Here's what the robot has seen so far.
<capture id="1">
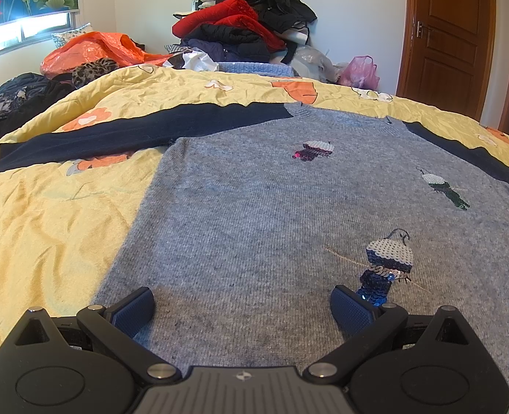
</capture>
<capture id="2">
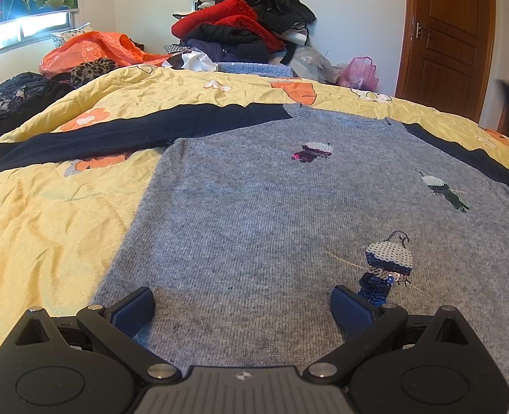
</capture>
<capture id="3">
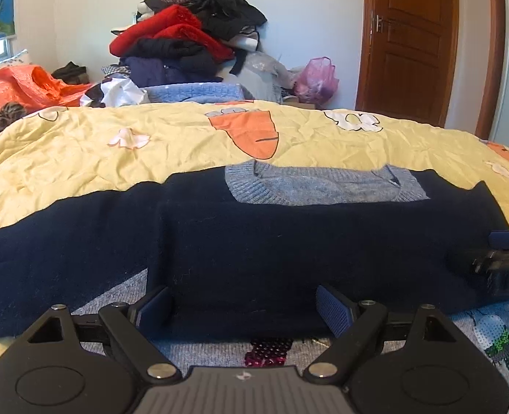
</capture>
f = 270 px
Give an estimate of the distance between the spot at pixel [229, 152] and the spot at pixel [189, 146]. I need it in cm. 4.9
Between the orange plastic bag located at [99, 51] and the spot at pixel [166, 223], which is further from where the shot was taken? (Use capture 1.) orange plastic bag located at [99, 51]
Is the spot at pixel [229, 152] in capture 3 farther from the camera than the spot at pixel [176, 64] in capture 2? no
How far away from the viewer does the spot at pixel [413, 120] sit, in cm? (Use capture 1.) 43.8
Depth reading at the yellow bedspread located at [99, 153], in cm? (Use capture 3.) 29.1
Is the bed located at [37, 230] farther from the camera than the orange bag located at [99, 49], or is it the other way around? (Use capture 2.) orange bag
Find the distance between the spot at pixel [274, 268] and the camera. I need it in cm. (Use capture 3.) 15.4
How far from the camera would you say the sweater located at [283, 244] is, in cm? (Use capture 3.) 16.7
